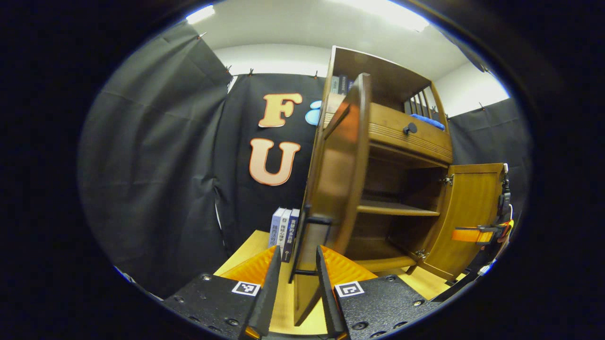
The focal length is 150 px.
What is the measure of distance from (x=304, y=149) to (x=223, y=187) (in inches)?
21.13

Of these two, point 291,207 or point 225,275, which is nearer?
point 225,275

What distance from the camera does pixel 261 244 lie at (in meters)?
0.575

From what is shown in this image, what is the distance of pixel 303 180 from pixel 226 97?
83.2 centimetres

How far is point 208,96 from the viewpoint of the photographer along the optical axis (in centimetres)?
75.4

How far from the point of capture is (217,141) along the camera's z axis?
2.684 ft

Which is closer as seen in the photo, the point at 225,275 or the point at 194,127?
the point at 225,275

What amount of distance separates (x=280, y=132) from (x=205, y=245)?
0.951 metres

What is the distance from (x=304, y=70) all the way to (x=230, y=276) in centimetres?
126.0

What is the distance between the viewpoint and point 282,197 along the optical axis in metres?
0.825

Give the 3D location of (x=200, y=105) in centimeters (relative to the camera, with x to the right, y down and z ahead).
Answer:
(-64.9, -48.3, 72.0)

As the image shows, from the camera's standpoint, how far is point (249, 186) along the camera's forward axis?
82.3 cm

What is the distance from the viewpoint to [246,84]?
836 millimetres

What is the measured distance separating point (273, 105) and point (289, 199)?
0.654 metres

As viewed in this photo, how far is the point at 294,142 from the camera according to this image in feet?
2.718

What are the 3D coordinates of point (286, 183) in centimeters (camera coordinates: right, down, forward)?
(-8.7, 7.3, 82.5)

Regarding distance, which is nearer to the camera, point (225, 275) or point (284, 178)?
point (225, 275)

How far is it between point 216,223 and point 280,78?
3.857ft

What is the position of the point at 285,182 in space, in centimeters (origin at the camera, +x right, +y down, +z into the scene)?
(-9.0, 7.0, 82.7)

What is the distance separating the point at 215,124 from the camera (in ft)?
2.664

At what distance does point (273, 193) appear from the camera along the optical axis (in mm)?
824
